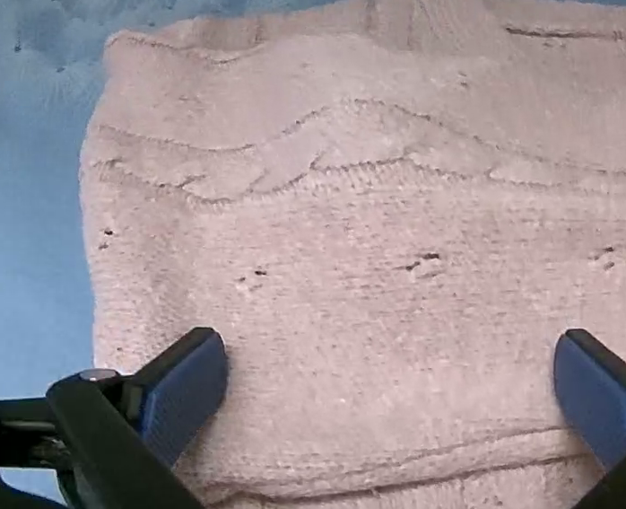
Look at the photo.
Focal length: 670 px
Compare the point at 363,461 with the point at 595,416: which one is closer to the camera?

That would be the point at 595,416.

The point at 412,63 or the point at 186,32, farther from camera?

That's the point at 186,32.

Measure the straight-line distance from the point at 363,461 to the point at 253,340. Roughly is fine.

My estimate is 4 cm.

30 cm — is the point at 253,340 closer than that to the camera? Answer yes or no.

yes

